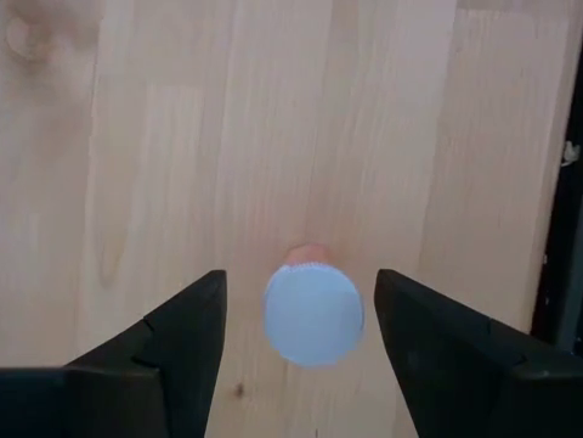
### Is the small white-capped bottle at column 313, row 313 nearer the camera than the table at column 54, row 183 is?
Yep

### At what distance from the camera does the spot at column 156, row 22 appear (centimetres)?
15.8

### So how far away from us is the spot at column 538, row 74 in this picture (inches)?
6.3

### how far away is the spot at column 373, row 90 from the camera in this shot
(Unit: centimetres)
15.9

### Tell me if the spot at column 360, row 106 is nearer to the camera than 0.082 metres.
Nope

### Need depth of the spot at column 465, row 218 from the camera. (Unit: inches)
6.4

